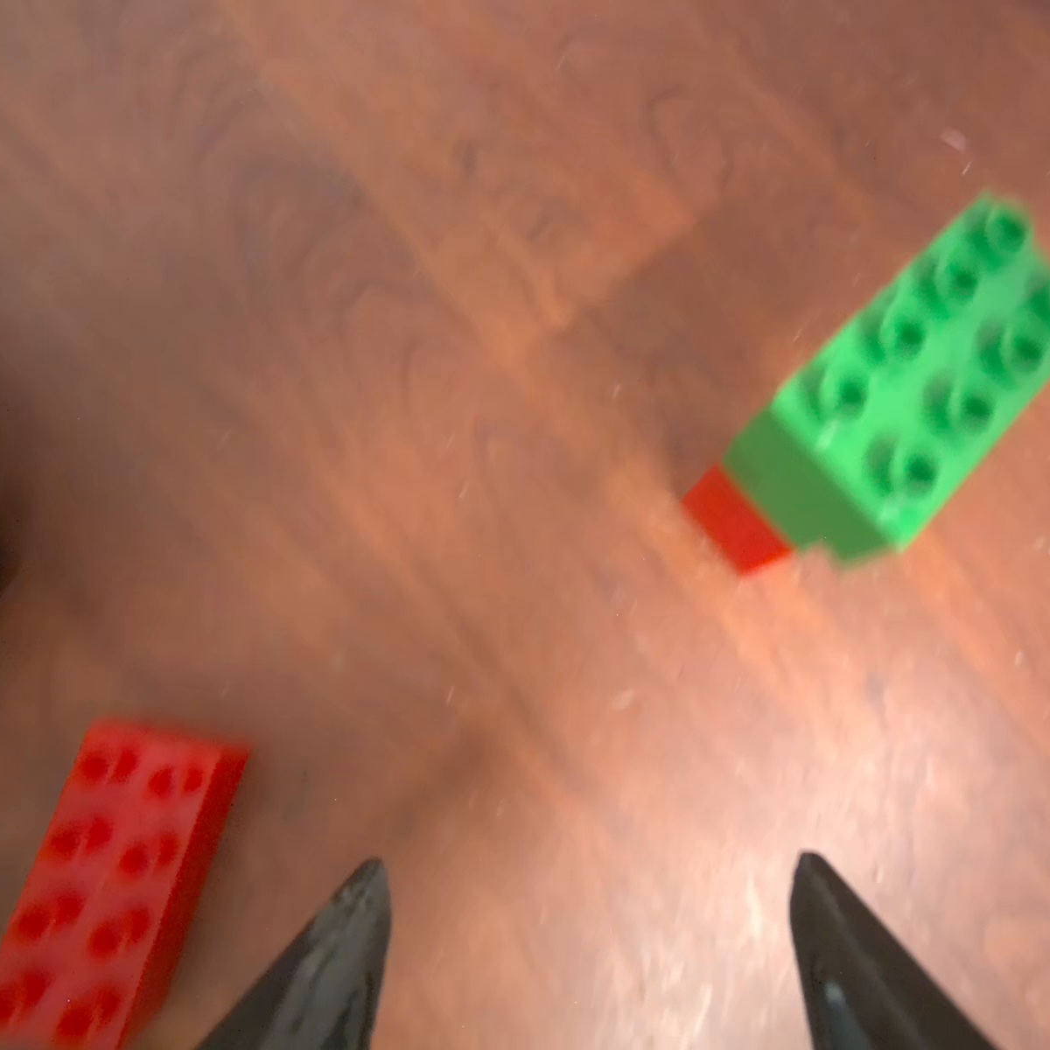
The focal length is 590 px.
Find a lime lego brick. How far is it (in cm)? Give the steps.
Position in the image: (885, 421)
Edge pixels: (850, 321), (984, 455)
Size in the image = sqrt((984 - 850)^2 + (455 - 321)^2) = 190 px
True size: about 3.0 cm
Depth = focal length * true size / size in the image = 590 * 3.0 / 190 = 9.3 cm
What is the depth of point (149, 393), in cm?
18.0
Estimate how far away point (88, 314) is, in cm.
18.2
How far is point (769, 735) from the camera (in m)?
0.184
